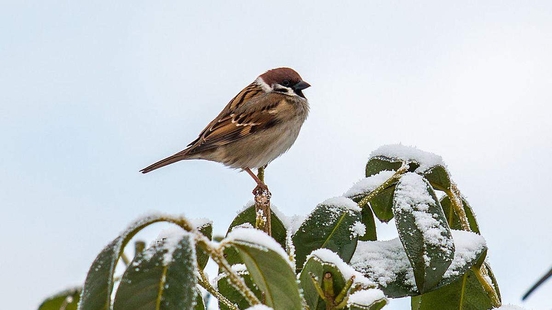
The range from the camera to the sparrow is 70.3 cm.
Of point <254, 132> and point <434, 251>, nearest the camera position is point <434, 251>.
Looking through the camera, point <200, 149> is about 69.3 cm away.
The distance from the camera to point <261, 258> is 35.7 cm.
Going straight from point <200, 149> to the sparrow @ <251, 126> covers 4.2 cm.
